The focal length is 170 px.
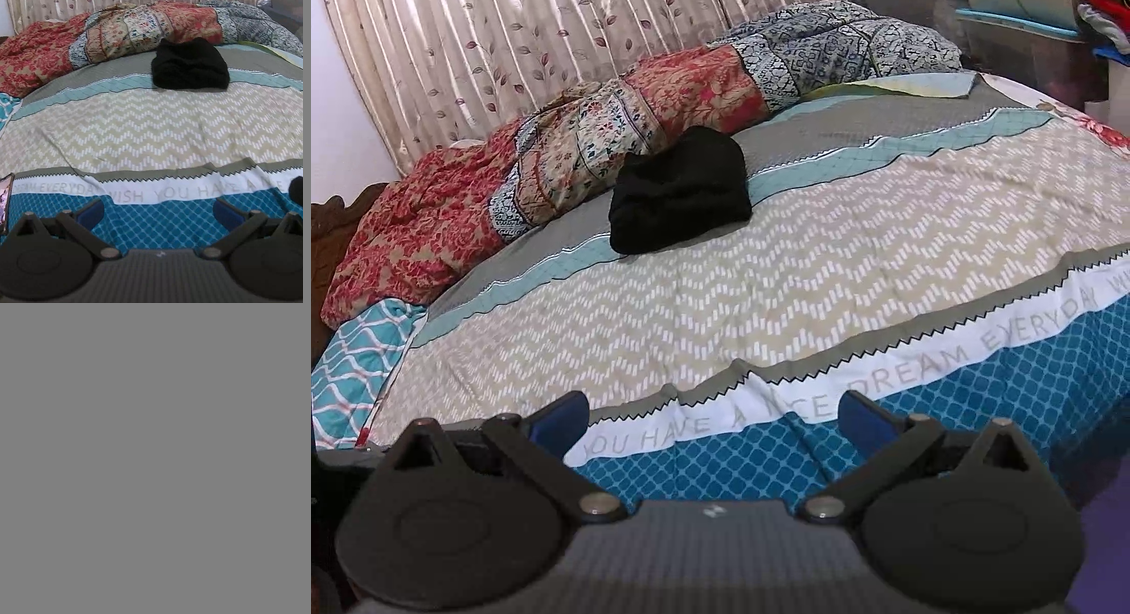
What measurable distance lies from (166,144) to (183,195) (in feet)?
0.334

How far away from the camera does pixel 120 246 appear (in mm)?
193

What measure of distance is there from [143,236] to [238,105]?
1.059 ft

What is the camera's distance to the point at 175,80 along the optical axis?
1.275 feet

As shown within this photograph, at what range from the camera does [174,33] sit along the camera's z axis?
54.1cm

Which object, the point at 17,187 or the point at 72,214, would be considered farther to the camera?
the point at 17,187

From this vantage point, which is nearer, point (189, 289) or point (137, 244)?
point (189, 289)

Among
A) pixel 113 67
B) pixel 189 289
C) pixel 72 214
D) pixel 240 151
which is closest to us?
pixel 189 289

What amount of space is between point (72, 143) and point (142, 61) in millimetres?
387

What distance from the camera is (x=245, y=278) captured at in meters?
0.038

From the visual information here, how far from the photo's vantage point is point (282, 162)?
0.230m

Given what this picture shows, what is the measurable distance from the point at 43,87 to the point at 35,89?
68 mm

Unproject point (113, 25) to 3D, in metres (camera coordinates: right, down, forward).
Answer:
(-0.169, -0.536, 0.584)

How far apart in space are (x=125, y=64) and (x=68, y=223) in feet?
1.921

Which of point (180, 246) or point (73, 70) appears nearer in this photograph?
point (180, 246)

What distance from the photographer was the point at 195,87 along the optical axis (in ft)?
1.307

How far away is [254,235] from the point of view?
0.067 m

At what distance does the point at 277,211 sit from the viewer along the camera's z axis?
187 millimetres

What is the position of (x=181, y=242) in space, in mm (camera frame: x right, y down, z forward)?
(36, 111, 188)

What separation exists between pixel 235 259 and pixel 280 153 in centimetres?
27.4

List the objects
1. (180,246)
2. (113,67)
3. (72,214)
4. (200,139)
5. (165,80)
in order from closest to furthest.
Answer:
(72,214), (180,246), (200,139), (165,80), (113,67)

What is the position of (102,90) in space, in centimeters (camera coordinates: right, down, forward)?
(-13.8, -17.4, 45.9)

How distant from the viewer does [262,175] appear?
21.5 cm
